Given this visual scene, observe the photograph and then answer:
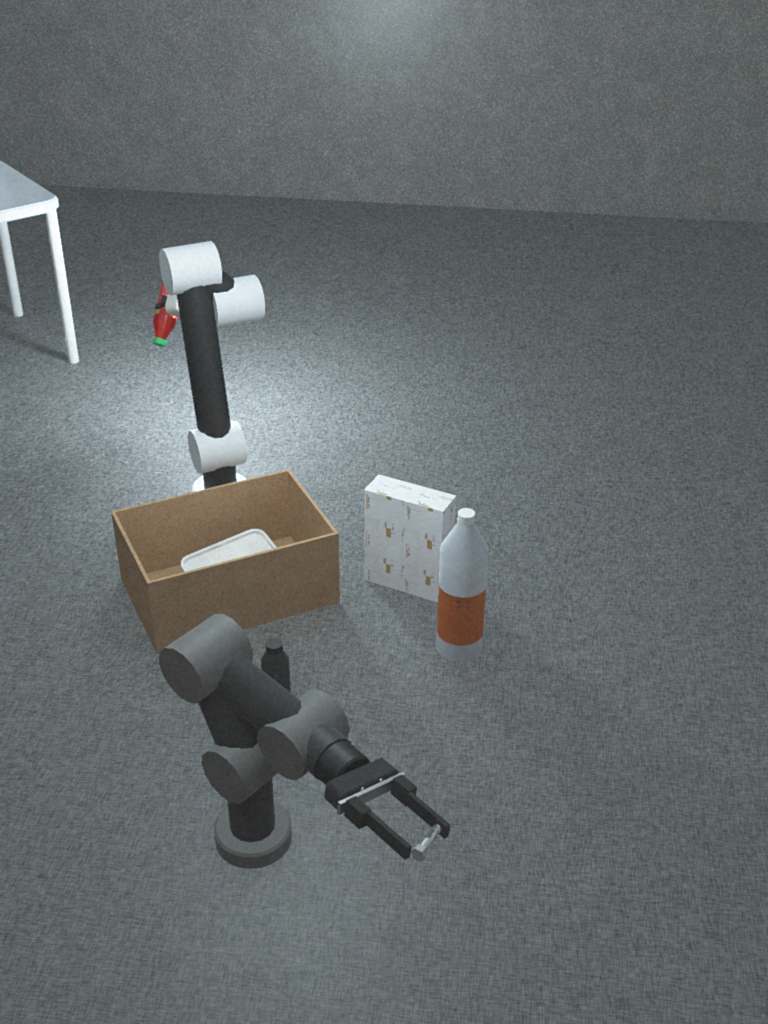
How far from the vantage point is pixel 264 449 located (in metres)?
2.875

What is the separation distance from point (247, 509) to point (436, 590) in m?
0.440

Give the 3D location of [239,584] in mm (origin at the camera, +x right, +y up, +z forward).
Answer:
(-275, -138, 2244)

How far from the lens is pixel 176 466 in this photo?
2807 mm

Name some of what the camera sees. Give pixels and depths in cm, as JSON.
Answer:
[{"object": "bottle", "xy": [462, 590], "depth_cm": 213.7}]

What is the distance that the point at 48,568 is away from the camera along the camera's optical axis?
2.469 metres

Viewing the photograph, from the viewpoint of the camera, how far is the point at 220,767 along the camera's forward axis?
5.691 feet

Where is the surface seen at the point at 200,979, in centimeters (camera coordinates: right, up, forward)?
(-26.0, -66.1, 166.8)

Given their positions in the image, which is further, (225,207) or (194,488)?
(225,207)

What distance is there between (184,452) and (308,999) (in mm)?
1519

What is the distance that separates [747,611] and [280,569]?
938mm

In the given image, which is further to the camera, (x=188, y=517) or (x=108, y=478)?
(x=108, y=478)

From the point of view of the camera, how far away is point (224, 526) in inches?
97.48

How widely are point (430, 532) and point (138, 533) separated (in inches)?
23.47

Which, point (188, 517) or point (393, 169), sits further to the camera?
point (393, 169)

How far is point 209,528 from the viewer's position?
2462mm

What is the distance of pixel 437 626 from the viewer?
2233 millimetres

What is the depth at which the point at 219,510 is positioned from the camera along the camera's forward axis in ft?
8.036
